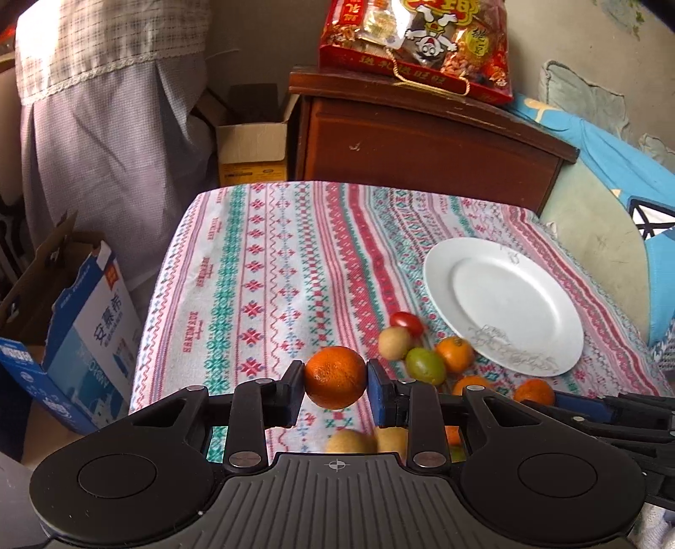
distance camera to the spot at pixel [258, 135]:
47.9 centimetres.
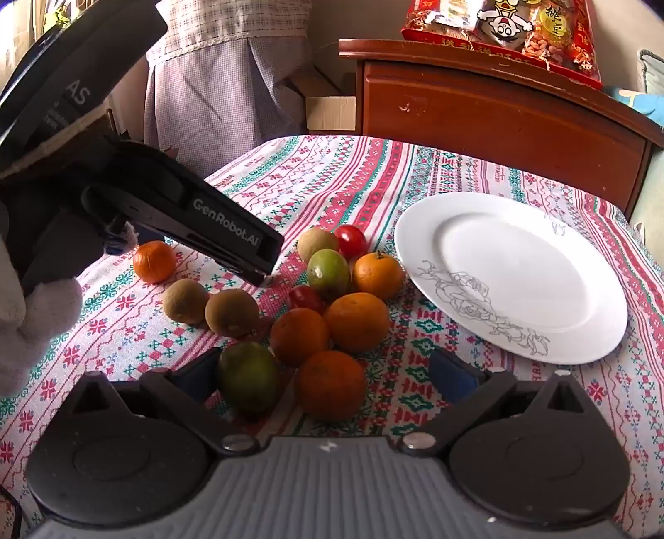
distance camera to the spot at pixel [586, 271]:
19.6 centimetres.
